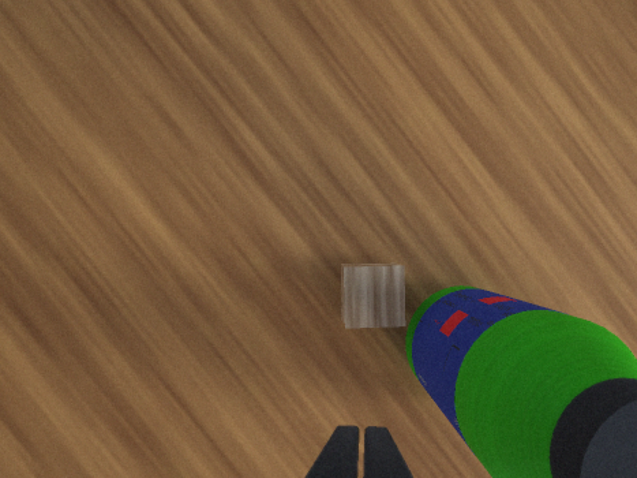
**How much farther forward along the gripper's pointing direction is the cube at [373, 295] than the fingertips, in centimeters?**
10.3 cm

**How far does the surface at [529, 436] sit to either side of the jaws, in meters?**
0.035 m right

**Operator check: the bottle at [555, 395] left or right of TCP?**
right

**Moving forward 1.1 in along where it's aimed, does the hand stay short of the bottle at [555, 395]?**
no

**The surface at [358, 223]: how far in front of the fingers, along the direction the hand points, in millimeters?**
128 mm

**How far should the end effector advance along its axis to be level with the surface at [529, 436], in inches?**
0.5 in

